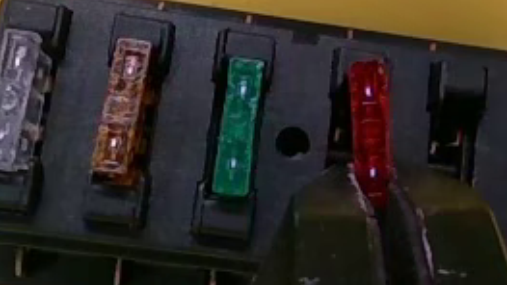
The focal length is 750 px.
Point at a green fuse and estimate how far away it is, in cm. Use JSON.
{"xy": [241, 99], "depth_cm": 10.6}
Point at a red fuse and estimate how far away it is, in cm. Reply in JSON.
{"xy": [367, 76], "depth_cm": 10.8}
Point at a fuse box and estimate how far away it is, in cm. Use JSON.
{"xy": [132, 141], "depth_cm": 10.2}
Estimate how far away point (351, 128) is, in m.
0.111
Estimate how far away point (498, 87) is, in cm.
11.2
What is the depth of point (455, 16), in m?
0.144
